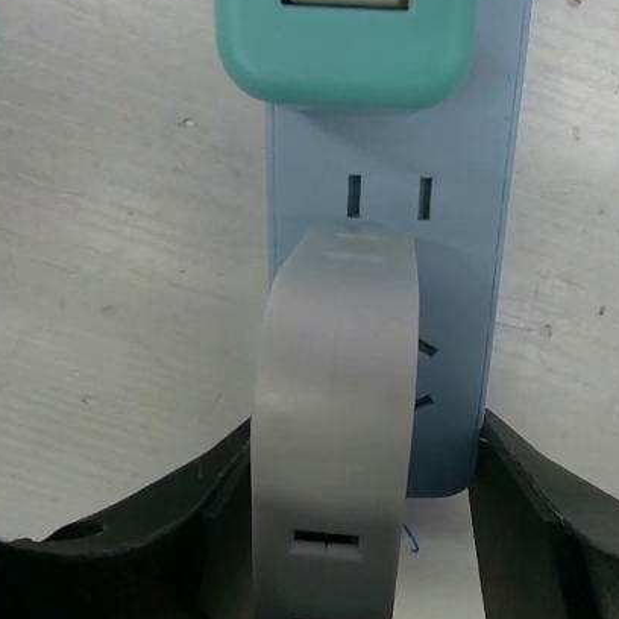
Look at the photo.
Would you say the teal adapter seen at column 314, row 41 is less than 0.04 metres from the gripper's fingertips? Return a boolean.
False
